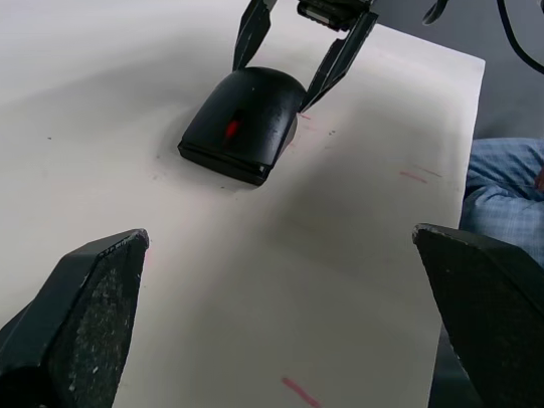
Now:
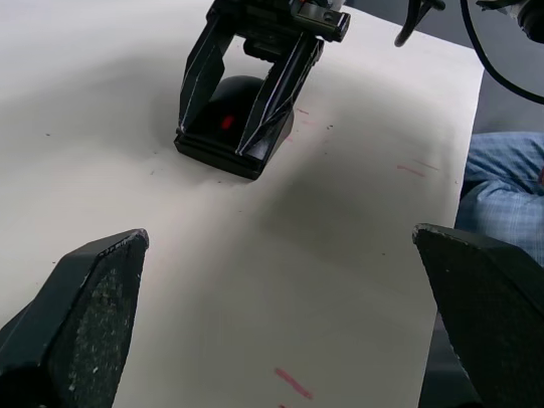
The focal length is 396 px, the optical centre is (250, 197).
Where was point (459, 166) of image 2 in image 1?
[460, 171]
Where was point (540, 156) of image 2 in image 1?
[537, 162]
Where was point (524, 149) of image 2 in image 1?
[521, 155]
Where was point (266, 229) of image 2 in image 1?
[270, 235]
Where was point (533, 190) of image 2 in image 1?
[530, 196]
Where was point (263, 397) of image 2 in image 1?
[270, 407]
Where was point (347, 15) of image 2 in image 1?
moved
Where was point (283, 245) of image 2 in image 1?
[287, 252]
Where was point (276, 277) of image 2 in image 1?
[280, 284]
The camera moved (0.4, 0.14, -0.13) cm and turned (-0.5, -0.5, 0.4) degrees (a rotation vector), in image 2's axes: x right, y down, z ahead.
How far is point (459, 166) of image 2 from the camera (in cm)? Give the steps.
Same point in image 1: (460, 171)
Lens distortion: small
Corrected for the turn = (460, 171) rotated by (0.5, 0.5, -0.4) degrees = (464, 166)
Parallax in x = 464 − 459 = 5 px, too small to triangulate
Estimated depth ≈ 32.3 cm
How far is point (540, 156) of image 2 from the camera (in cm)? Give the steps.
Same point in image 1: (537, 162)
Lens distortion: small
Corrected for the turn = (537, 162) rotated by (0.5, 0.5, -0.4) degrees = (542, 156)
Parallax in x = 542 − 540 = 2 px, too small to triangulate
Estimated depth ≈ 88.9 cm
